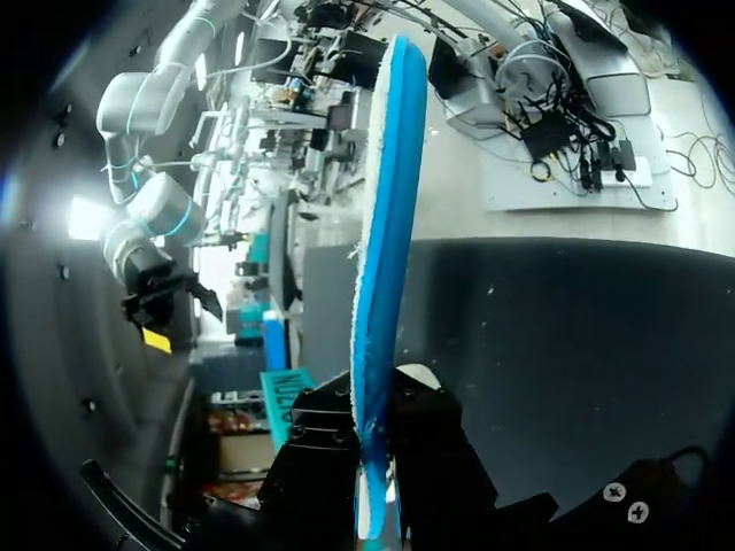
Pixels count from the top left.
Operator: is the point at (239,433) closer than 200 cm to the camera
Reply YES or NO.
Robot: NO
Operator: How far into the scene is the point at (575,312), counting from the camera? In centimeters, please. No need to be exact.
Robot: It's 12 cm away.
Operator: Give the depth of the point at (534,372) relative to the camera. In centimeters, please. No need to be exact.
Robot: 14 cm or so.
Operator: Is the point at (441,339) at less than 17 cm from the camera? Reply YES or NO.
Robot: NO
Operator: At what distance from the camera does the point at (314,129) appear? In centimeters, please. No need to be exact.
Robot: It's roughly 199 cm from the lens.
